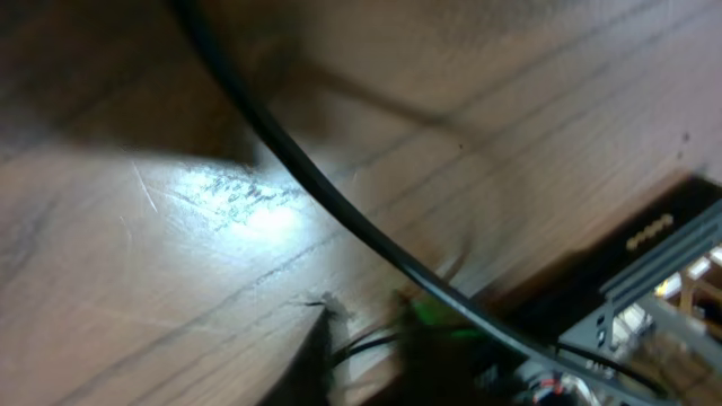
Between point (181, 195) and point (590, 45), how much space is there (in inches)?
6.32

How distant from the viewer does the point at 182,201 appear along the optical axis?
0.112 m

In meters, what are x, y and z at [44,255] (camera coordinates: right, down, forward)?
(-0.090, 0.016, 0.104)

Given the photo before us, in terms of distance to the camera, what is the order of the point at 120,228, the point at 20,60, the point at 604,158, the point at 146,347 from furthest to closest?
1. the point at 604,158
2. the point at 146,347
3. the point at 120,228
4. the point at 20,60

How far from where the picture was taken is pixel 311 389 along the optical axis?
61 mm

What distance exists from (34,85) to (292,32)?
0.063 metres

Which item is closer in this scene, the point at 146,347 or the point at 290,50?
the point at 290,50

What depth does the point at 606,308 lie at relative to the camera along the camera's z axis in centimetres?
20.8

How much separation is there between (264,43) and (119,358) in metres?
0.122

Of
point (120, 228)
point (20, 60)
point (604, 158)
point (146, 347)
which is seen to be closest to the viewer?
point (20, 60)

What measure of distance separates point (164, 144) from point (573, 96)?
0.157 m

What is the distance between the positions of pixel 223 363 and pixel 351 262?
0.069 metres

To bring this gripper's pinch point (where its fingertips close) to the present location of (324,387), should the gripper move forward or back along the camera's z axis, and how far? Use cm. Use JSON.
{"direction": "back", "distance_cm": 2.7}

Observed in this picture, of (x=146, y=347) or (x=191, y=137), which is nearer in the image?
(x=191, y=137)

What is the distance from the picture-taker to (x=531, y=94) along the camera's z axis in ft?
0.473

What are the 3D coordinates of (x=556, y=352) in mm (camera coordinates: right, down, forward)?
(116, 88, 211)

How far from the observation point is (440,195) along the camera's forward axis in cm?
15.3

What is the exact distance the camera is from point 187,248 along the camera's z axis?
4.76 inches

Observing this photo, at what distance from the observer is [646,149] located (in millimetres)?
195

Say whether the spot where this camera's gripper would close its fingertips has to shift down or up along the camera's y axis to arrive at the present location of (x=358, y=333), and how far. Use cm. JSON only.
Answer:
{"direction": "down", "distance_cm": 3.0}

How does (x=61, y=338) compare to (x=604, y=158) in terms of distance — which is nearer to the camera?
(x=61, y=338)

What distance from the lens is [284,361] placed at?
16.9 cm

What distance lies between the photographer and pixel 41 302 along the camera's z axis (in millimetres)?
111

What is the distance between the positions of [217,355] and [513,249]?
6.03 inches

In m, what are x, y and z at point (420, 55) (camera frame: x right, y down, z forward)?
(0.020, -0.047, 0.118)

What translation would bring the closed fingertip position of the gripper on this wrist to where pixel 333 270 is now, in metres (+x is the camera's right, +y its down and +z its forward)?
(-0.010, -0.006, 0.057)

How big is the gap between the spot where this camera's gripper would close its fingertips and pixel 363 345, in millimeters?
100
